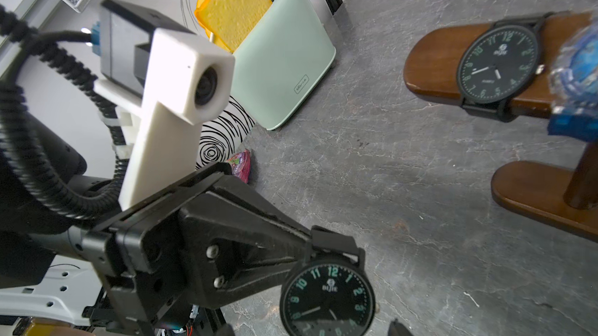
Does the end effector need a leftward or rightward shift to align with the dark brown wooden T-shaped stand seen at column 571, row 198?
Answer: right
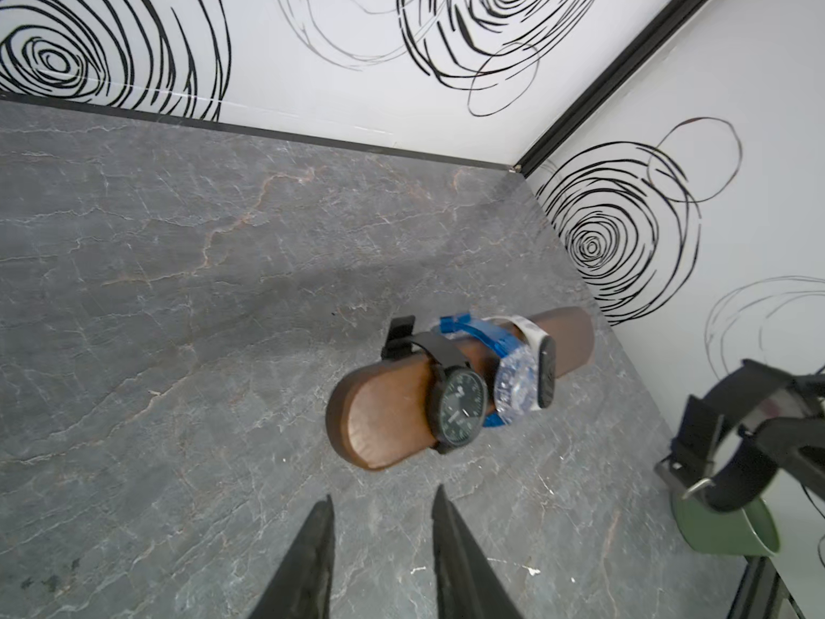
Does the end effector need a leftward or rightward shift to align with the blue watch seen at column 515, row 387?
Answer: right
